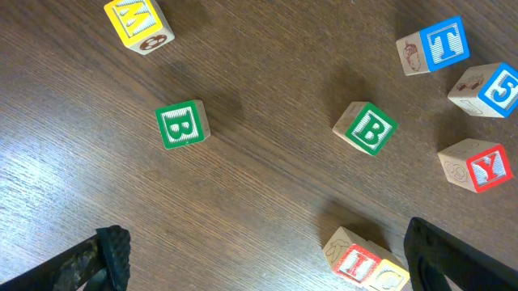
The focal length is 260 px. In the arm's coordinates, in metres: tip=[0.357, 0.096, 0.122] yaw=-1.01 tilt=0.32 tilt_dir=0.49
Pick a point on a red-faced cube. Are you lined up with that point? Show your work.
Red-faced cube: pixel (353, 261)
Spot straight below the gripper: (254, 164)
Error right in the picture ≈ 0.080 m
Error up in the picture ≈ -0.074 m
Picture right, in the arm's axes = (cos(yaw), sin(yaw)) = (cos(-1.01), sin(-1.01)) = (0.532, -0.847)
Picture up, in the arm's axes = (-sin(yaw), cos(yaw)) = (0.847, 0.532)
Move = error right × picture right + error up × picture up = 0.080 × (0.532, -0.847) + (-0.074) × (0.847, 0.532) = (-0.020, -0.107) m
New position = tip + move = (0.357, 0.096) + (-0.020, -0.107) = (0.337, -0.011) m
Distance to move = √((-0.020)² + (-0.107)²) = 0.109 m
Lined up (within 0.02 m)? 0.109 ≥ 0.02, so no
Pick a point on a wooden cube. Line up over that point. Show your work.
Wooden cube: pixel (473, 160)
Spot straight below the gripper: (254, 164)
Error right in the picture ≈ 0.168 m
Error up in the picture ≈ 0.010 m
Picture right, in the arm's axes = (cos(yaw), sin(yaw)) = (cos(-1.01), sin(-1.01)) = (0.532, -0.847)
Picture up, in the arm's axes = (-sin(yaw), cos(yaw)) = (0.847, 0.532)
Move = error right × picture right + error up × picture up = 0.168 × (0.532, -0.847) + 0.010 × (0.847, 0.532) = (0.098, -0.137) m
New position = tip + move = (0.357, 0.096) + (0.098, -0.137) = (0.455, -0.041) m
Distance to move = √(0.098² + (-0.137)²) = 0.168 m
Lined up before moving (within 0.02 m)? 0.168 ≥ 0.02, so no
